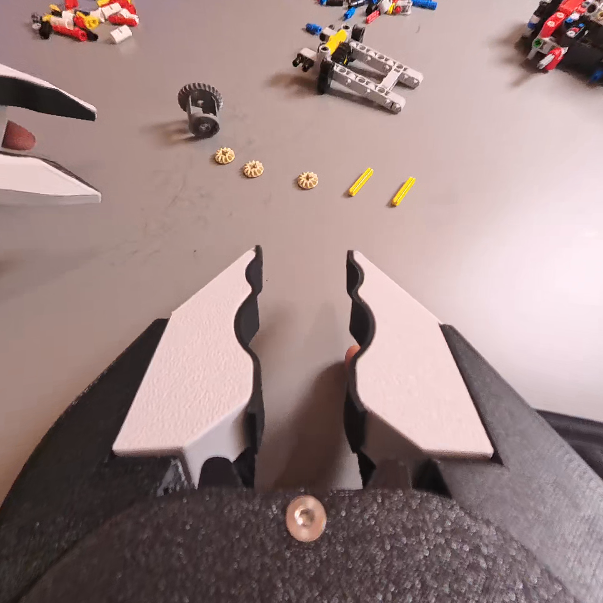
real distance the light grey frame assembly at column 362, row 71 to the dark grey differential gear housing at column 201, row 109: 131mm
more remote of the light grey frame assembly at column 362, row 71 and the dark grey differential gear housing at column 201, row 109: The light grey frame assembly
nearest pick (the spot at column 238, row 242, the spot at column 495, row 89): The spot at column 238, row 242
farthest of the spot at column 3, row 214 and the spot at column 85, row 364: The spot at column 3, row 214
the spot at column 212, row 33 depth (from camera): 279mm
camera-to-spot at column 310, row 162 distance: 217mm
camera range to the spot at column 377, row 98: 232mm
